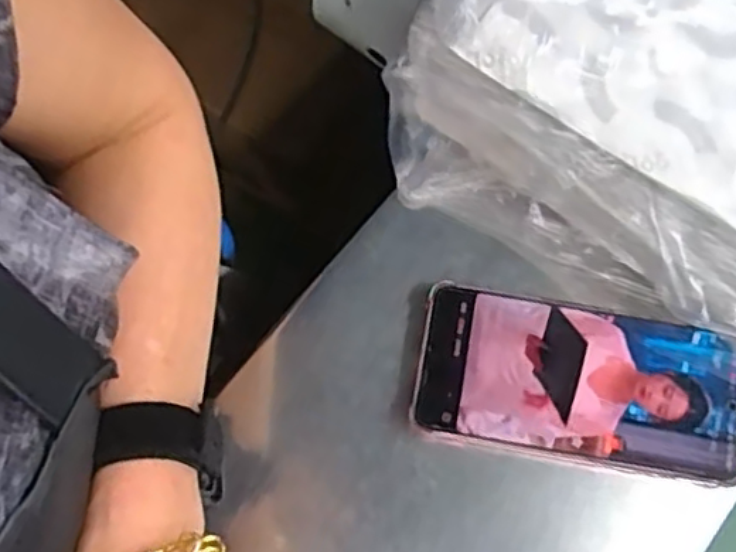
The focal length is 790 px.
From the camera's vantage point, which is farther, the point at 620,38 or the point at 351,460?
the point at 351,460

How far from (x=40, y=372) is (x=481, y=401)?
0.217 metres

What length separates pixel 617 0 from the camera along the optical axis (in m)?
0.345

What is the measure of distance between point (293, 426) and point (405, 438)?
5.6 centimetres

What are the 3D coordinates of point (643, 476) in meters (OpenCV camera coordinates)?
(0.138, 0.100, 0.389)

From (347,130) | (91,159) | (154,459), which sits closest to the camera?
(154,459)

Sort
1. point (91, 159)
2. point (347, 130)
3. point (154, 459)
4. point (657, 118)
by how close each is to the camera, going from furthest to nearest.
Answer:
point (347, 130), point (657, 118), point (91, 159), point (154, 459)

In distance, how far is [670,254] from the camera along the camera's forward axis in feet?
1.194

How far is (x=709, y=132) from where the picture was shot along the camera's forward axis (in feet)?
1.154

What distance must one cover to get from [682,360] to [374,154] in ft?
1.872

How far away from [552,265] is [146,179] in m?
0.213

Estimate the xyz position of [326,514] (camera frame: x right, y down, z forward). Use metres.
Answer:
(-0.020, 0.115, 0.386)

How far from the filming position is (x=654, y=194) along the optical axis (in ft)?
1.180

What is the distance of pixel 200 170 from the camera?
0.346 metres

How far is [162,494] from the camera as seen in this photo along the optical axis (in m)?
0.286

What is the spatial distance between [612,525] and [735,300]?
125 mm

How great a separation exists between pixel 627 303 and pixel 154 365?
0.797 feet

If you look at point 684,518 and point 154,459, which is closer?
point 154,459

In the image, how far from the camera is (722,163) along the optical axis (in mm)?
350

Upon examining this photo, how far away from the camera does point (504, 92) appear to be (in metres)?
0.375

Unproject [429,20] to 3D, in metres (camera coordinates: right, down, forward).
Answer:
(0.031, -0.126, 0.389)

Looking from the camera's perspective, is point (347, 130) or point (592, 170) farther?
point (347, 130)

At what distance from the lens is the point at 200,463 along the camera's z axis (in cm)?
30.2
